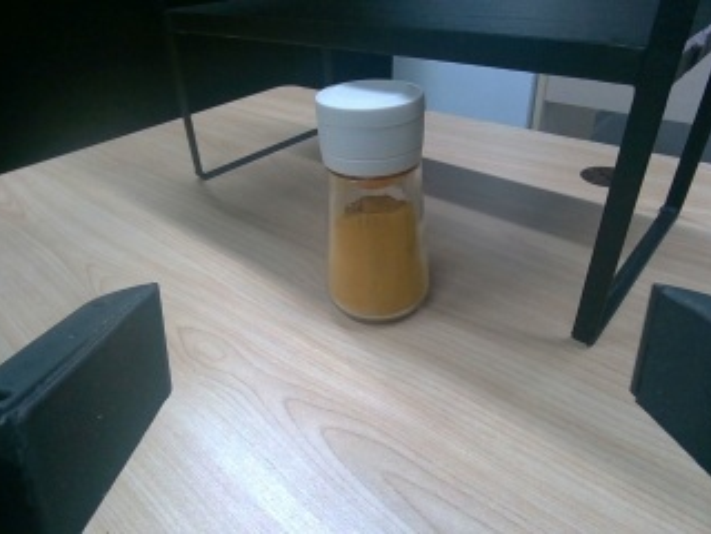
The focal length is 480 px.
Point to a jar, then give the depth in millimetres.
(372, 210), 304mm
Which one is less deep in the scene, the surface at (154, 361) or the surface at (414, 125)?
surface at (154, 361)
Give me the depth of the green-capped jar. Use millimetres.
Not in frame.
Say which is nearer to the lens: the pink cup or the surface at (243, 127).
No pink cup in this image.
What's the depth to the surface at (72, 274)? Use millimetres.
427
